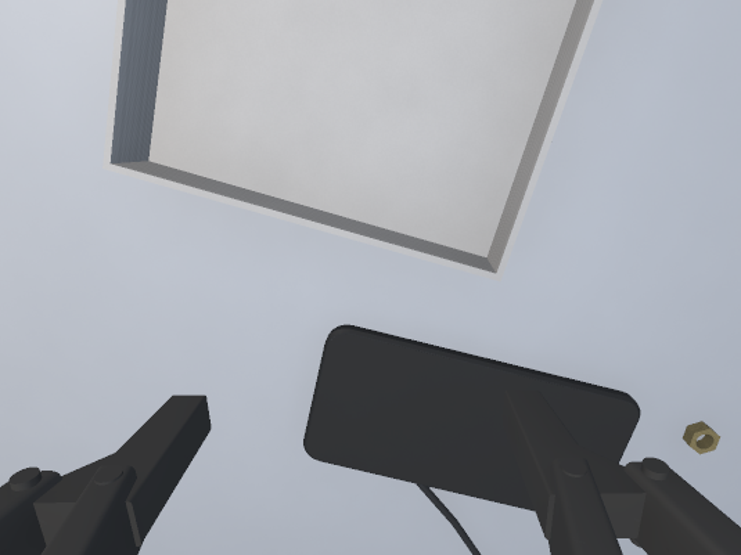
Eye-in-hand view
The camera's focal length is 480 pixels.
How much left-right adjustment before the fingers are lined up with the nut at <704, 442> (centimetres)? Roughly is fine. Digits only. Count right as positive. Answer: 16
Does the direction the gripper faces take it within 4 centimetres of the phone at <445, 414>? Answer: no
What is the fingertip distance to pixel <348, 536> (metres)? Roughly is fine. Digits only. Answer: 0.18
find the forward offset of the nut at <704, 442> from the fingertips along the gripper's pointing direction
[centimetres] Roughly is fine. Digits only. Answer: 9
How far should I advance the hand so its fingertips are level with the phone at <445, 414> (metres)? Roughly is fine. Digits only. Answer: 0.09
